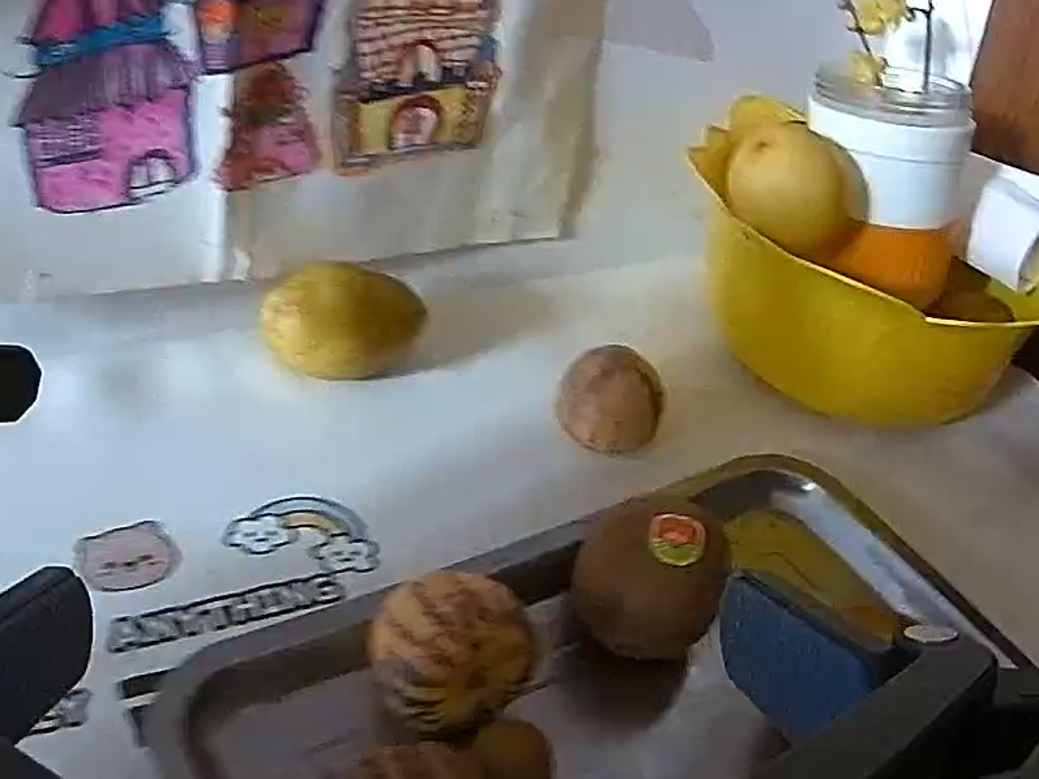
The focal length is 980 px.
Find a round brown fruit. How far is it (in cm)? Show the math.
Location: (651, 564)
Edges: (625, 657), (671, 497)
Apparent size = sqrt((671 - 625)^2 + (657 - 497)^2) = 166 px
Physical size: about 5.8 cm
Distance = focal length * physical size / apparent size = 980 * 5.8 / 166 = 34.2 cm
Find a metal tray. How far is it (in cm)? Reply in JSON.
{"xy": [260, 718], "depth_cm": 30.7}
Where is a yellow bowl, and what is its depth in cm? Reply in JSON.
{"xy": [819, 334], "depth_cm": 41.1}
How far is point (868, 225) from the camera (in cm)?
40.8
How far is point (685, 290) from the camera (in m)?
0.539
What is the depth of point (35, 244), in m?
0.408
